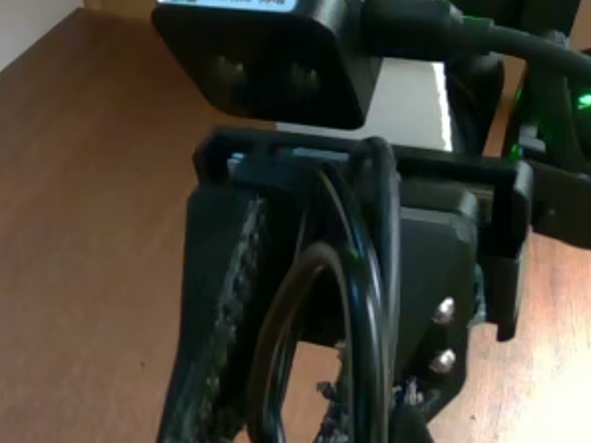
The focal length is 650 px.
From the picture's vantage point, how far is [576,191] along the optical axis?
21.2 cm

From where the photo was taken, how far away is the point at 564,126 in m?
0.21

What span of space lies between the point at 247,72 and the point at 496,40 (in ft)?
0.18

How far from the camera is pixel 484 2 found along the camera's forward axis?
200 millimetres

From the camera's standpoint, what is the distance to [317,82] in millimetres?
142

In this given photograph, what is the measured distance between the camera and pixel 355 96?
0.14 m

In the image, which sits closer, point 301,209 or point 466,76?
point 301,209

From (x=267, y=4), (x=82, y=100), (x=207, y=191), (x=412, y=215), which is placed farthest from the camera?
(x=82, y=100)

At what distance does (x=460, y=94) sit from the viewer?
0.21 m

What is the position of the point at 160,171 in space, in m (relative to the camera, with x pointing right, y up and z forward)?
(-0.138, 0.053, 0.701)

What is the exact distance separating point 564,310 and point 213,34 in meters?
0.53

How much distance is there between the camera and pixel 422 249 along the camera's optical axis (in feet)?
0.49

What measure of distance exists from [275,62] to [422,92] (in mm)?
47

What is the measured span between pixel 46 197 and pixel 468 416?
449 millimetres

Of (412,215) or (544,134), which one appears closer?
(412,215)

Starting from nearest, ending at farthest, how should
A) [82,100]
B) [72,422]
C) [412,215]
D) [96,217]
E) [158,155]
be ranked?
[412,215] < [72,422] < [96,217] < [158,155] < [82,100]

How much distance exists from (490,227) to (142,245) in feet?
1.61

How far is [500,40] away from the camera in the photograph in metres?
0.14

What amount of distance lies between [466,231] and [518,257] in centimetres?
3.8

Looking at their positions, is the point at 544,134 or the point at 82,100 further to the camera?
the point at 82,100

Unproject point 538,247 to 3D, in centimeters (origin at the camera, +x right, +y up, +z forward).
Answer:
(25.0, -2.7, 63.8)

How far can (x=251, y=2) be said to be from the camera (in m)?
0.13

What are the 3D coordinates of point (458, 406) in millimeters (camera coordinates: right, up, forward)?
(132, -149, 511)
